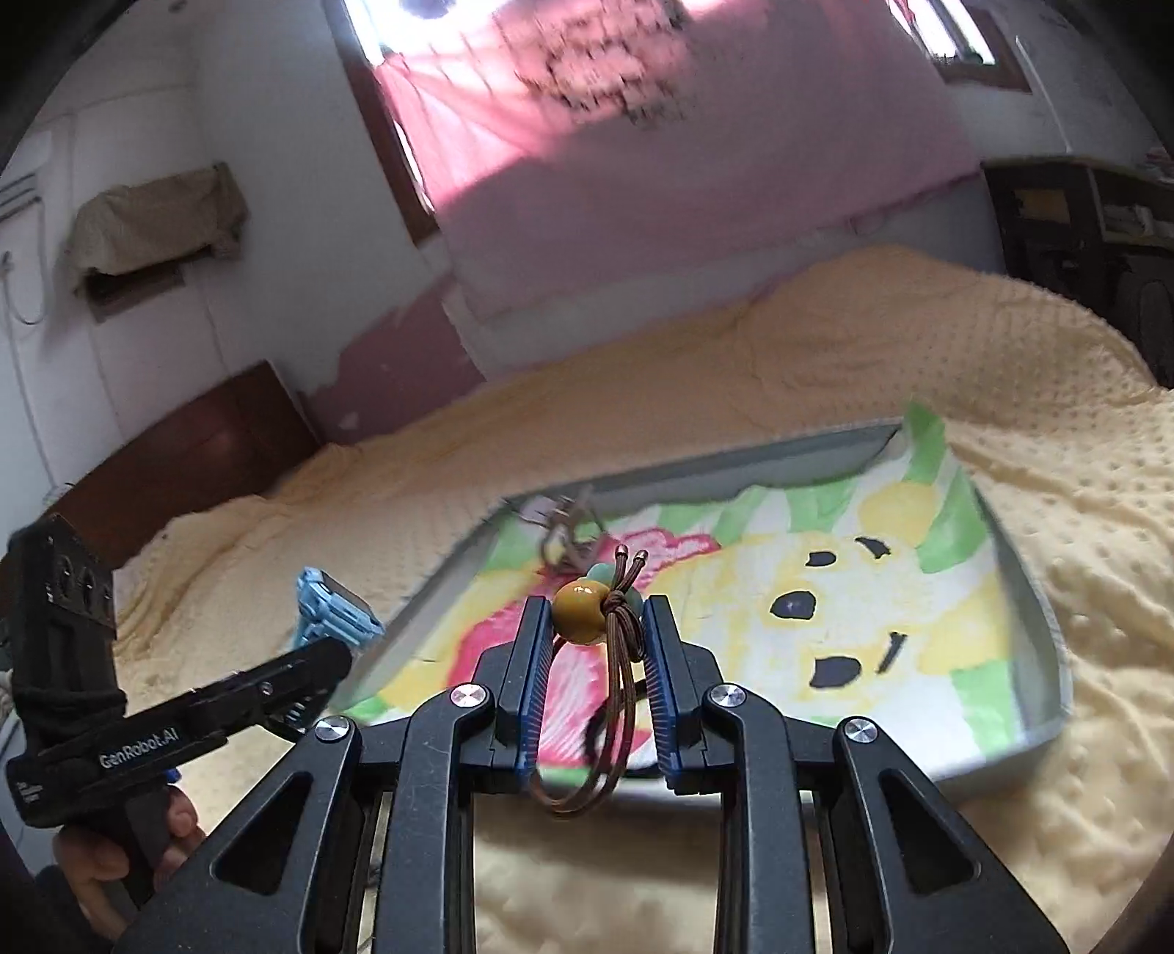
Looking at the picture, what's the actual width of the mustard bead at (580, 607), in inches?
My estimate is 0.6 in.
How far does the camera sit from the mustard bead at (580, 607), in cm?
It's 12.1 cm away.
